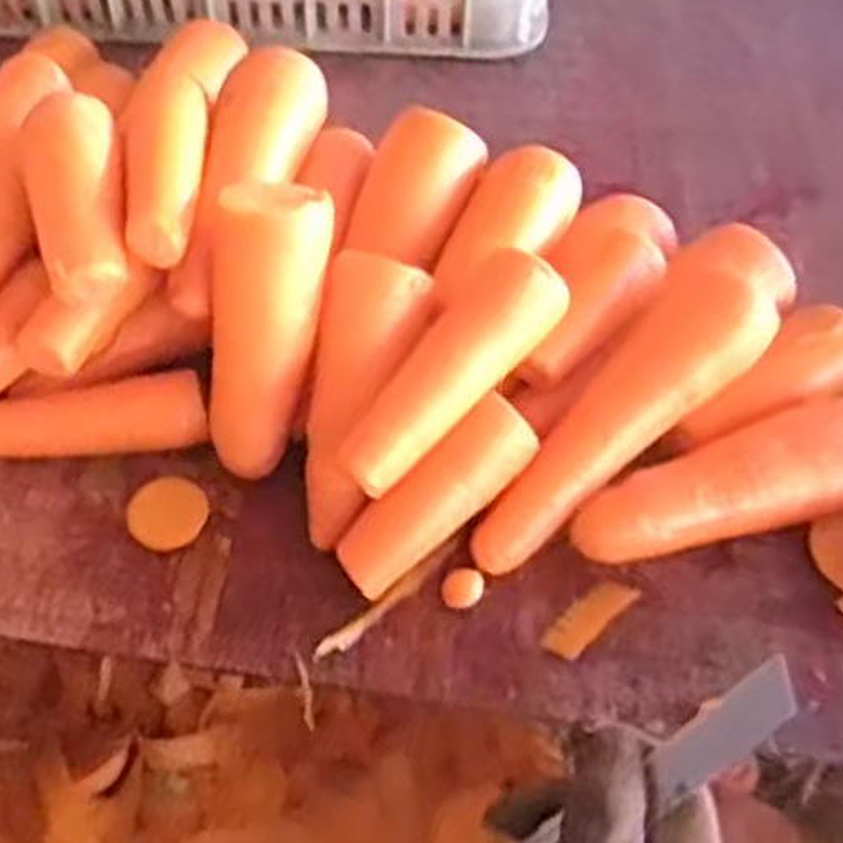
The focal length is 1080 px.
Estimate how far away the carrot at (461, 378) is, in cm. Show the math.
Opposite edges: (345, 468), (549, 264)
True size ~ 13.8 cm
Size in the image = sqrt((549 - 345)**2 + (468 - 264)**2) = 288 px
Distance = focal length * true size / size in the image = 1080 * 13.8 / 288 = 51.8 cm
